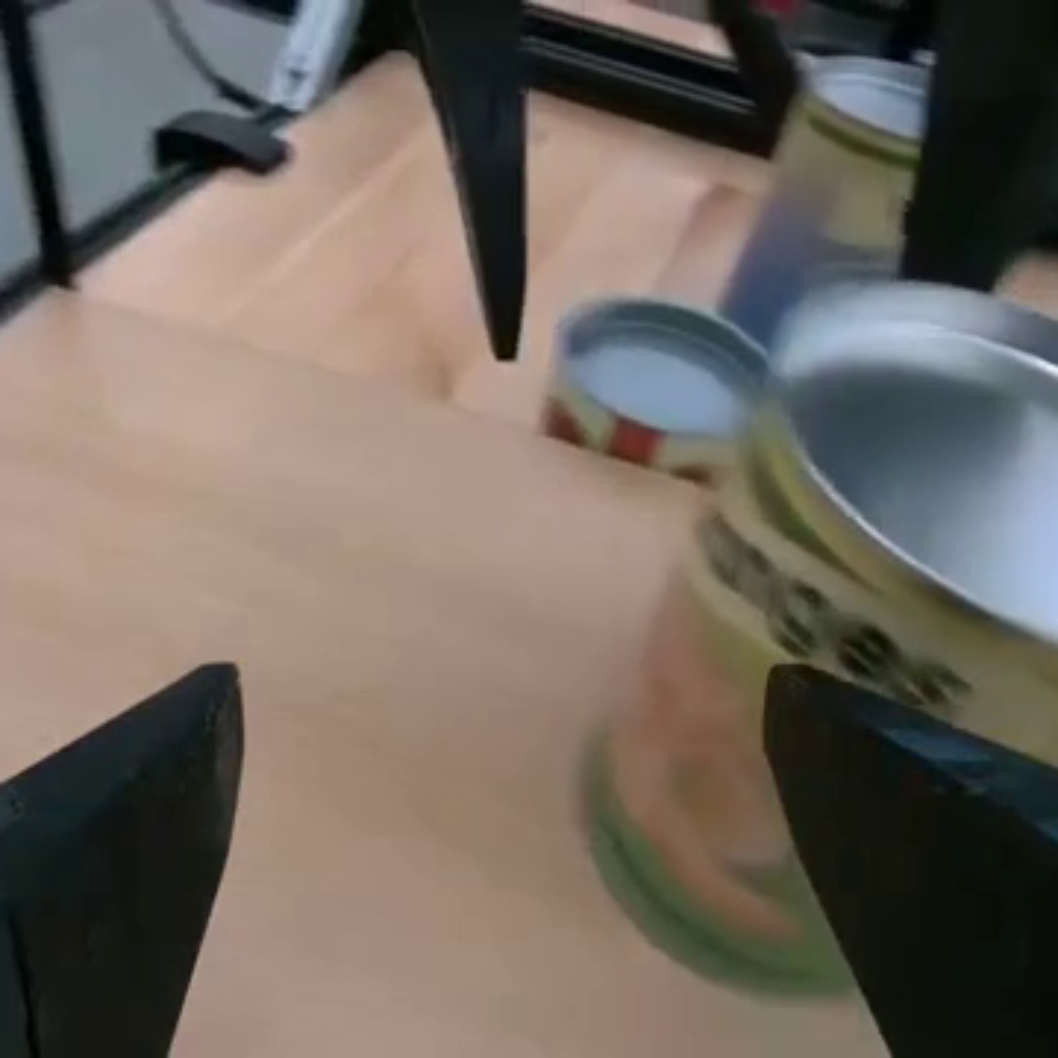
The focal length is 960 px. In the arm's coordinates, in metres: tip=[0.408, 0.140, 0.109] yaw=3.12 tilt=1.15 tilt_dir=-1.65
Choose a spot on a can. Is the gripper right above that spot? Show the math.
Can: at (830, 230)
Spot straight below the gripper: (433, 951)
Offset right in the image ≈ 0.130 m
Offset up in the image ≈ 0.232 m
Image right, in the arm's axes = (cos(yaw), sin(yaw)) = (cos(3.12), sin(3.12)) = (-1.000, 0.022)
Image up, in the arm's axes = (-sin(yaw), cos(yaw)) = (-0.022, -1.000)
Move = offset right * image right + offset up * image up = 0.130 * (-1.000, 0.022) + 0.232 * (-0.022, -1.000) = (-0.135, -0.229) m
Goal = tip + move = (0.408, 0.140) + (-0.135, -0.229) = (0.273, -0.089) m
Distance to move = sqrt((-0.135)^2 + (-0.229)^2) = 0.266 m
Lined up (within 0.02 m)? 0.266 >= 0.02, so no
